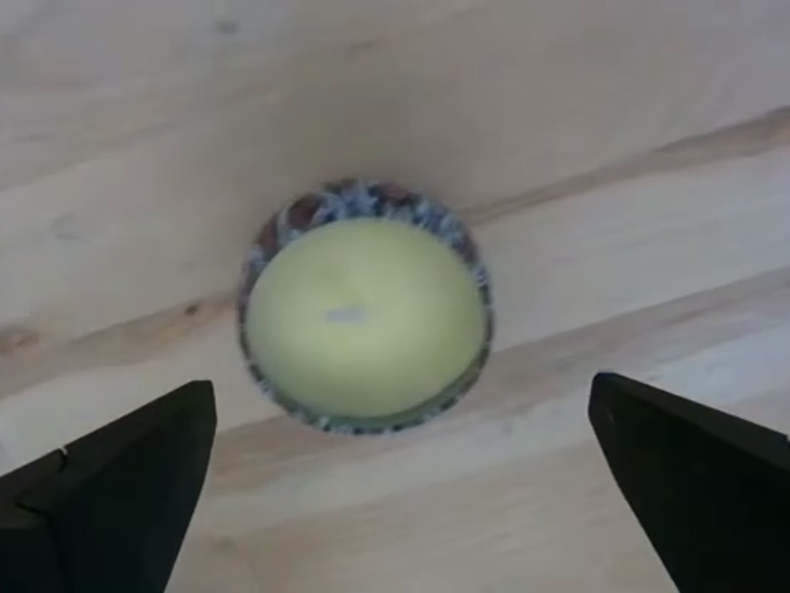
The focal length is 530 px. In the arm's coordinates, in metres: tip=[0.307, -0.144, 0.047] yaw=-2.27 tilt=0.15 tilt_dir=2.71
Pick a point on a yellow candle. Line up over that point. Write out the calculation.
Yellow candle: at (366, 312)
Going straight down, the gripper lands at: (387, 334)
Gap right in the picture ~ -0.005 m
Gap up in the picture ~ 0.006 m
Picture right, in the arm's axes = (cos(yaw), sin(yaw)) = (cos(-2.27), sin(-2.27)) = (-0.644, -0.765)
Picture up, in the arm's axes = (-sin(yaw), cos(yaw)) = (0.765, -0.644)
Move = gap right * picture right + gap up * picture up = -0.005 * (-0.644, -0.765) + 0.006 * (0.765, -0.644) = (0.008, 0.000) m
Goal = tip + move = (0.307, -0.144) + (0.008, 0.000) = (0.315, -0.144) m
Distance to move = sqrt(0.008**2 + 0.000**2) = 0.008 m
Lined up already (within 0.02 m)? 0.008 < 0.02, so yes
